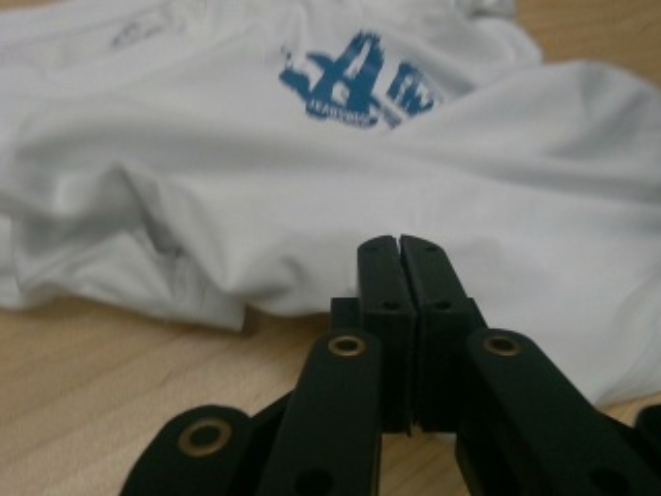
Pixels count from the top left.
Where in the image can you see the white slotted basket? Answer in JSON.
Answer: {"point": null}
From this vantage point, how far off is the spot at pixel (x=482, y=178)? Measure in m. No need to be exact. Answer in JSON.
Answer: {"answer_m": 0.19}
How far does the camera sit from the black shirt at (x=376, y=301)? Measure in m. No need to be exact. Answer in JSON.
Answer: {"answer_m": null}
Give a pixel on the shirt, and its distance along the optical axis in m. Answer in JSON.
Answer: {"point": [325, 174], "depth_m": 0.18}
